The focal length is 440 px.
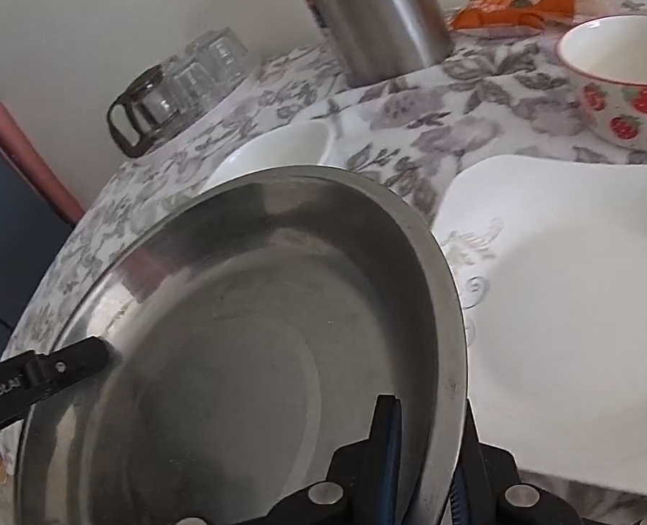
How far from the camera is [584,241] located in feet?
0.650

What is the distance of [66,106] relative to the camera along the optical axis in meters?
1.056

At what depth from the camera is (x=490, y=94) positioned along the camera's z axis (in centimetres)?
32.9

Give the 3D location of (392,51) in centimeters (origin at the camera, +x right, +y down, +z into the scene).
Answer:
(5.9, -20.9, 39.9)

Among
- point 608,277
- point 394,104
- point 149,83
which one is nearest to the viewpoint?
point 608,277

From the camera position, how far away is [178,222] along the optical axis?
0.228 metres

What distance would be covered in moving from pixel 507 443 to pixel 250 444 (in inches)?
3.89

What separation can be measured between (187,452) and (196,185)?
0.328m

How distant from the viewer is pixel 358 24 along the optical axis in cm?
38.4

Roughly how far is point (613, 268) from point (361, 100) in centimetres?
31.0

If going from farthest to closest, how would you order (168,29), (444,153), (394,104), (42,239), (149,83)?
(42,239) > (168,29) > (149,83) > (394,104) > (444,153)

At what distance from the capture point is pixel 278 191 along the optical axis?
0.199 metres

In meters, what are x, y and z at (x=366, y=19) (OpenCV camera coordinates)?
(0.030, -0.235, 0.379)

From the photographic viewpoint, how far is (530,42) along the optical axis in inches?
14.22

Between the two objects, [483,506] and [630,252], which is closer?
[483,506]

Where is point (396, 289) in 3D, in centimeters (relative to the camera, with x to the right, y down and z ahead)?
(2.5, 0.9, 14.8)

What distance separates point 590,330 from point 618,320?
0.014 metres

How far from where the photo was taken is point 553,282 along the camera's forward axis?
19.4 centimetres

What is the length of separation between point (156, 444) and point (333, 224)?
5.08 inches

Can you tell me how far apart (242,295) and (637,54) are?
0.310 m

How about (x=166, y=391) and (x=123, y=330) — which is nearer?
(x=166, y=391)

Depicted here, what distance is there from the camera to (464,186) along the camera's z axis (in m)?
0.236
